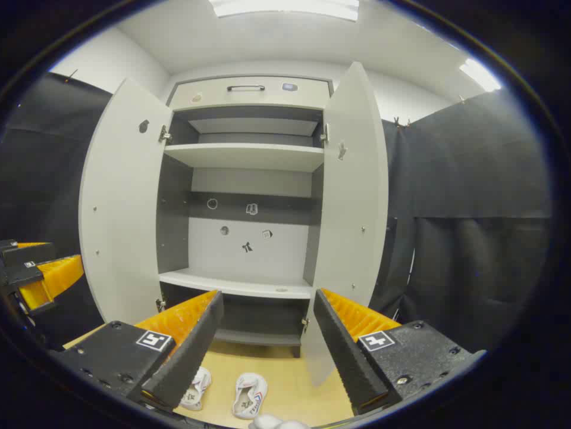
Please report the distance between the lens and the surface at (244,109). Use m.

About 0.52 m from the camera.

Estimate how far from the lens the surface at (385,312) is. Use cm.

Roughly 101 cm from the viewpoint.

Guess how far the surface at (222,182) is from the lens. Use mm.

Around 732 mm.

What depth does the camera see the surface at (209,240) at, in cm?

Roughly 73 cm.

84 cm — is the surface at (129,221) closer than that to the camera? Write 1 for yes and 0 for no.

1

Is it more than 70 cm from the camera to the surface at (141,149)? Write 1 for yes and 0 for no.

0

